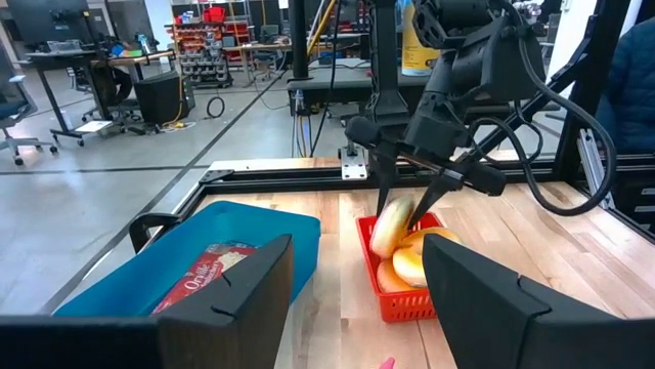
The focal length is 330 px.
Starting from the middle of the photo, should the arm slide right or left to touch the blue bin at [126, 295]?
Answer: left
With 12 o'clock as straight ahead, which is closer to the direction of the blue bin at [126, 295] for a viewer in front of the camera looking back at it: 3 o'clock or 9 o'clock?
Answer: 3 o'clock
